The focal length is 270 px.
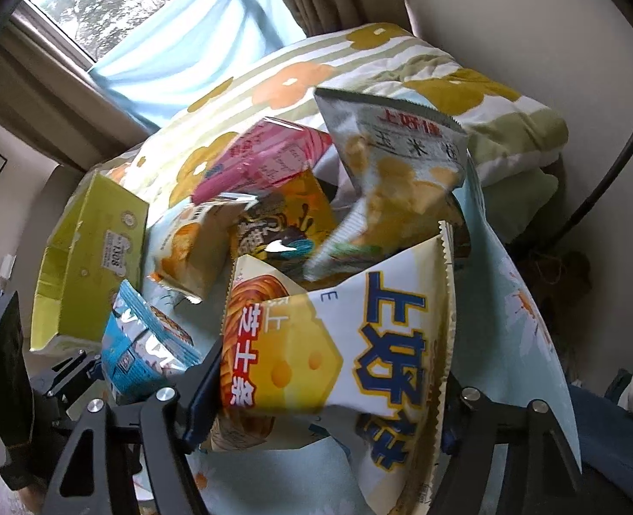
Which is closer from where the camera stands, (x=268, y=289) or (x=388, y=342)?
(x=388, y=342)

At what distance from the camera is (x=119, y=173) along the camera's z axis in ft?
3.517

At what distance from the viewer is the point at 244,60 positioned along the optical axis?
1108mm

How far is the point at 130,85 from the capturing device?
3.261ft

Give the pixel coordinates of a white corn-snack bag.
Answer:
(401,163)

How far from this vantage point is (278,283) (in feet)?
0.340

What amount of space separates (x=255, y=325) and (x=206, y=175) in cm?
19.7

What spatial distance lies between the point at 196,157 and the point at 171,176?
0.413 feet

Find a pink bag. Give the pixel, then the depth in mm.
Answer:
(264, 163), 188 mm

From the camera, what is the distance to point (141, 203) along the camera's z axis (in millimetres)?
358

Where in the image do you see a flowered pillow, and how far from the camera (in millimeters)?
(298, 85), 716 millimeters

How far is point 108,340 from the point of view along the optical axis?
0.425 ft

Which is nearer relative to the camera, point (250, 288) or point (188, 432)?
point (188, 432)

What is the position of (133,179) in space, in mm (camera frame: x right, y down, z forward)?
(-809, -360, 932)

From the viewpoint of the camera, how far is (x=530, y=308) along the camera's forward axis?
0.340 feet

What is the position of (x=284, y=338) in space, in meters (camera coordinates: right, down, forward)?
(-0.009, 0.023, 0.071)

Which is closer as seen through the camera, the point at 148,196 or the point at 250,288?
the point at 250,288

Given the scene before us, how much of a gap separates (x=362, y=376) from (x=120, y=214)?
1.311 ft

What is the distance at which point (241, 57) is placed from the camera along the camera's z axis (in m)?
1.088
